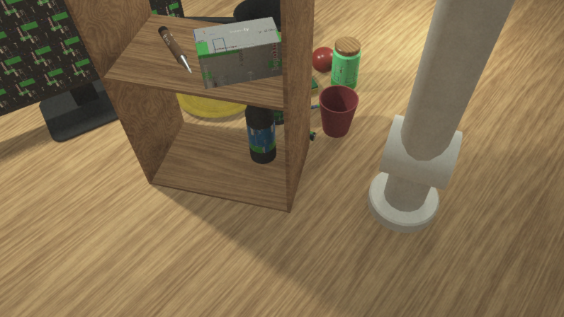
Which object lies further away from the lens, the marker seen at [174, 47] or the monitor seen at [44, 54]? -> the monitor
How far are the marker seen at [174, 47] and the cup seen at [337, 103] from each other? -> 17.2 in
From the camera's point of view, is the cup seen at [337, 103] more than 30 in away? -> yep
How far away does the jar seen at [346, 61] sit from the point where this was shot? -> 41.3 in
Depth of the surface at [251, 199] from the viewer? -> 36.5 in
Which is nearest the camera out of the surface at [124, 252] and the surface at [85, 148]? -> the surface at [124, 252]
